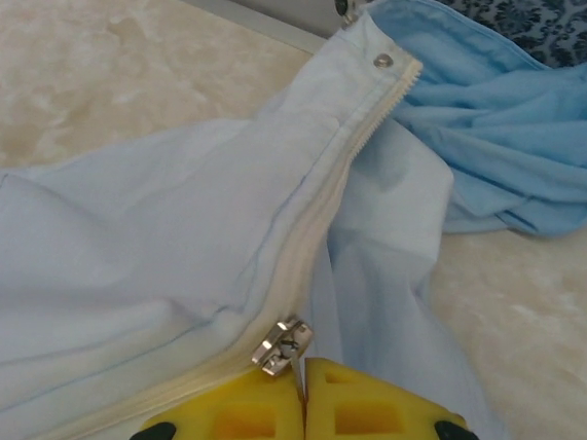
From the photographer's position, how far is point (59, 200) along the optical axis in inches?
12.00

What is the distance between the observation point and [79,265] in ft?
0.877

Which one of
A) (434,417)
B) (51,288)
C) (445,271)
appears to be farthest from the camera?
(445,271)

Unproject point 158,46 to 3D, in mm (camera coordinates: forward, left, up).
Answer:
(391, 129, 167)

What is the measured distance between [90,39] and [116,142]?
0.406ft

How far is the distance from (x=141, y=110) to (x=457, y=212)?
286 mm

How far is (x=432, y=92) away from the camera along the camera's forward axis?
30.7 cm

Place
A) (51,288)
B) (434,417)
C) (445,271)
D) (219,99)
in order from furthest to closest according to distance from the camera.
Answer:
(219,99), (445,271), (51,288), (434,417)

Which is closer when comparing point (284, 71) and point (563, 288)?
point (563, 288)

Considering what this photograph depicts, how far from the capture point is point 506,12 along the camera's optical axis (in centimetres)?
29.5

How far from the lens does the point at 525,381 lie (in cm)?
27.4

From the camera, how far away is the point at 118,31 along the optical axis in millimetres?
400

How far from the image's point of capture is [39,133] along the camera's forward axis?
1.207 feet

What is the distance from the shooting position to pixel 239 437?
0.235 feet

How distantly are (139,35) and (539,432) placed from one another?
1.544ft

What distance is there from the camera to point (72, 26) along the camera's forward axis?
0.406 m

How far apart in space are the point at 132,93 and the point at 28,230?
0.156 metres

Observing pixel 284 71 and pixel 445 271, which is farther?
pixel 284 71

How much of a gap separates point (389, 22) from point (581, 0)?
12.4 centimetres

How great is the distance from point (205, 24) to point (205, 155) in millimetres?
177

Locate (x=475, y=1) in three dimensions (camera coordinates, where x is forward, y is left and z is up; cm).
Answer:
(29.9, -13.6, 16.3)

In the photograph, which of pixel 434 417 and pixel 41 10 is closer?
pixel 434 417

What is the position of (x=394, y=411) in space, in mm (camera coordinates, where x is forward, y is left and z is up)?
(68, -17, -33)
